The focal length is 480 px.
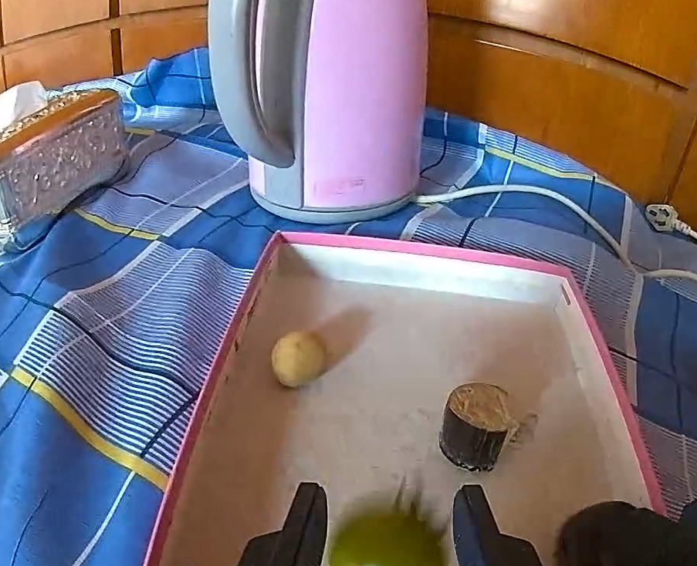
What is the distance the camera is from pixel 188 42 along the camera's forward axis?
1.912 ft

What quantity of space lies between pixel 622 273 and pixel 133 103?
0.656 meters

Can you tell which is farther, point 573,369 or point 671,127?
point 671,127

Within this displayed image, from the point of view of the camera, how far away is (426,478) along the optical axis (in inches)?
7.34

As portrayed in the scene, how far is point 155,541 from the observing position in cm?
12.9

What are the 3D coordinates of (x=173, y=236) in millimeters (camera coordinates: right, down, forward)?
(-134, -39, 347)

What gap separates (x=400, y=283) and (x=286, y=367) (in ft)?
0.352

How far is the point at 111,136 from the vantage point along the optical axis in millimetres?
420

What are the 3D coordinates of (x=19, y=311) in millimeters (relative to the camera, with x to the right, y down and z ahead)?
(-229, 8, 273)

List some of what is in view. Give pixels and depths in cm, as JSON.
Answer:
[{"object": "small pale round fruit", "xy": [299, 358], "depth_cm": 21.6}, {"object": "silver tissue box", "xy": [33, 167], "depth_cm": 33.5}, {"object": "pink-rimmed tray", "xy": [606, 372], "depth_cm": 21.0}, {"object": "blue checked cloth", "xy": [29, 391], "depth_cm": 20.9}, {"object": "pink kettle", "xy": [334, 59], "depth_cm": 29.2}]

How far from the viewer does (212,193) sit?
40.5cm

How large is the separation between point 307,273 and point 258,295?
49 millimetres

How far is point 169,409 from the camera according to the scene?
207mm

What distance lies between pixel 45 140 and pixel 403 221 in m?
0.315

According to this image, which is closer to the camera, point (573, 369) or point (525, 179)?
point (573, 369)

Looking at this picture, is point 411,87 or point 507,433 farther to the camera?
point 411,87

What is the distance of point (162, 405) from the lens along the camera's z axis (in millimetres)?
208

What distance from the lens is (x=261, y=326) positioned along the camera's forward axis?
9.74 inches
